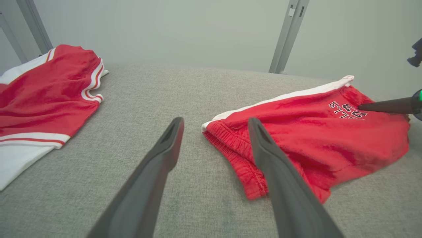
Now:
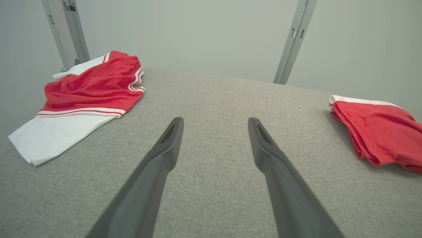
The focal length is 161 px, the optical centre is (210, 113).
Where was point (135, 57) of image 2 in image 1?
[90, 51]
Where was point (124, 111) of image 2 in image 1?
[67, 137]
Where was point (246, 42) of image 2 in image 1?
[237, 24]
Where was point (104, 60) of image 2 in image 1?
[47, 60]
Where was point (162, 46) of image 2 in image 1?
[138, 32]
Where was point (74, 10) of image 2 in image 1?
out of view
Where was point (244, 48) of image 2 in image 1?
[235, 31]
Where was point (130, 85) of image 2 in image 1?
[85, 91]
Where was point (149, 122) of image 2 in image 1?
[104, 153]
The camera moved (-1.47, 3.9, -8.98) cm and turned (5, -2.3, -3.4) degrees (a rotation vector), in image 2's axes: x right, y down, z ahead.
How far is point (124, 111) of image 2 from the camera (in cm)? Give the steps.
In image 1: (67, 137)
Lens distortion: too large to triangulate
Depth ≈ 28.1 cm
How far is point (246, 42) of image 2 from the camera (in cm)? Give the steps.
In image 1: (237, 24)
Lens distortion: small
With the camera's turn undone = (237, 24) rotated by (-5, 2.3, 3.4) degrees = (247, 43)
Disparity in x = 247 - 246 = 1 px, too small to triangulate
Depth ≈ 72.0 cm
